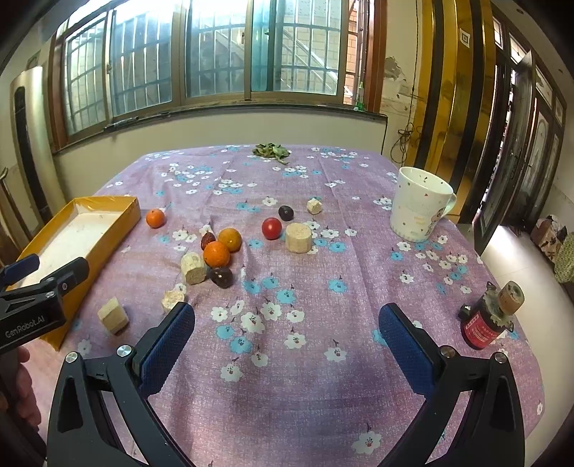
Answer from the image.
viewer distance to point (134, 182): 49 centimeters
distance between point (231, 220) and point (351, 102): 137 centimeters
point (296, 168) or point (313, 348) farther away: Point (296, 168)
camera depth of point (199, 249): 30 centimeters
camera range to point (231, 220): 36 centimeters
